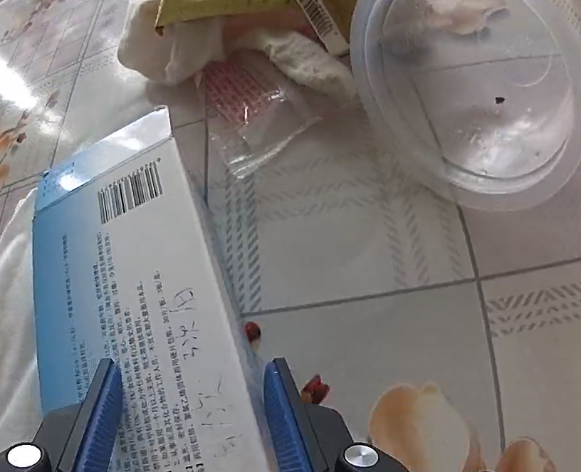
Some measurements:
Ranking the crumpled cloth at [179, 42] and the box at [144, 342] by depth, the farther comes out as the crumpled cloth.
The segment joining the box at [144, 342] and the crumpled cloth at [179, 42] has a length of 15.9 cm.
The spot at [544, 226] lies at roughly 14.0 cm from the camera.
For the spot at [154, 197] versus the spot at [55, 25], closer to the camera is the spot at [154, 197].
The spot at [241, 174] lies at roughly 17.8 cm from the camera.
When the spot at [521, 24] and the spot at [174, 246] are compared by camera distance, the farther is the spot at [521, 24].
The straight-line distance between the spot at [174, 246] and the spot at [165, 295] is 1.5 cm.
